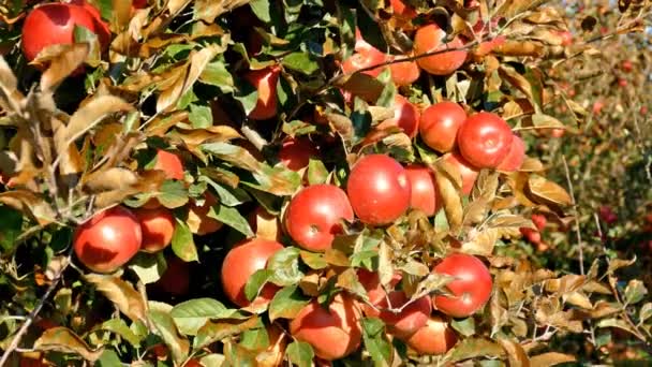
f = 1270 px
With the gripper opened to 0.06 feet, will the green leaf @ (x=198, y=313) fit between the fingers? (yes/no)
no

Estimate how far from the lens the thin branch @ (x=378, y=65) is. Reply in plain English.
Close to 4.4 feet.

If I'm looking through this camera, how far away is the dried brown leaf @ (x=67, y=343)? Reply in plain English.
Around 4.1 feet.

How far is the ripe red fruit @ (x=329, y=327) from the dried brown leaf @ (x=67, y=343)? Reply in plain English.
Best guess: 1.0 feet.

